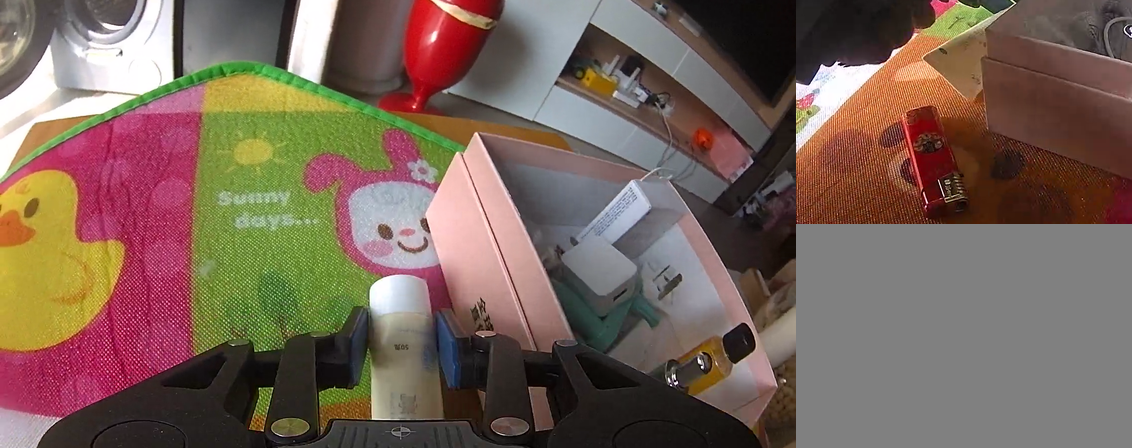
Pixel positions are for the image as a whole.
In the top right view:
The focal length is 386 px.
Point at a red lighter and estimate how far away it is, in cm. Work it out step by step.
Position in the image: (933, 162)
Endpoints: (911, 168), (953, 154)
Size in pixels = sqrt((953 - 911)^2 + (168 - 154)^2) = 44 px
Physical size: about 2.4 cm
Depth = focal length * physical size / size in pixels = 386 * 2.4 / 44 = 21.1 cm
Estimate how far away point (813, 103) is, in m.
0.265
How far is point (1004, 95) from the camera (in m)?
0.206
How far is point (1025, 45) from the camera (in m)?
0.181
